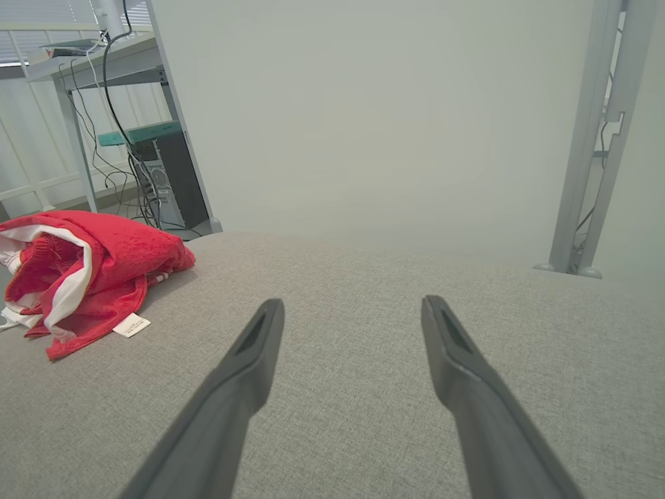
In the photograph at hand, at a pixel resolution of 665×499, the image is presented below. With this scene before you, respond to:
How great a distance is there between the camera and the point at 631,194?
514mm

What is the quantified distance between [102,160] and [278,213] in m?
1.736

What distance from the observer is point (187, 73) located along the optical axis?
92.8 cm

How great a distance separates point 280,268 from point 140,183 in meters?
1.485

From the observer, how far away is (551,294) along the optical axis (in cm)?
31.5

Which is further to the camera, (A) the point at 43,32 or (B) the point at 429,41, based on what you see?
(A) the point at 43,32

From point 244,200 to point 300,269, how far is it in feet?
2.112

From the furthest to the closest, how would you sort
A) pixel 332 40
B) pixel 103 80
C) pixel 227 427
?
pixel 103 80
pixel 332 40
pixel 227 427

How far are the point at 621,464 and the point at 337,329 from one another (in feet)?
0.683

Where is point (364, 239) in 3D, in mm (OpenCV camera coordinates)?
(76, -23, 829)

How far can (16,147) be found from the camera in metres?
2.006

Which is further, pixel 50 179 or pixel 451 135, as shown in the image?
pixel 50 179

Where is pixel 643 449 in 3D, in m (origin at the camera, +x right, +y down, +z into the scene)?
(0.172, 0.110, 0.166)

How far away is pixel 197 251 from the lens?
1.787ft

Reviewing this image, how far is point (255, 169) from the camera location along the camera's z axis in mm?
937

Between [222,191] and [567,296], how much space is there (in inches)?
37.30

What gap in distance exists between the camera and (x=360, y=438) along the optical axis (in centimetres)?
19.9

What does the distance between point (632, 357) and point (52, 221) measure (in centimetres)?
54.1

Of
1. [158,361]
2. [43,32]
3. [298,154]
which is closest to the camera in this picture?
[158,361]

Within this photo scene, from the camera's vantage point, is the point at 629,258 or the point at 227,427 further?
the point at 629,258

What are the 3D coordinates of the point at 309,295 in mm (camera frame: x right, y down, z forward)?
(-25, 50, 360)

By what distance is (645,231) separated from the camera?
517 millimetres

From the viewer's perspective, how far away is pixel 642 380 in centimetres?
20.8
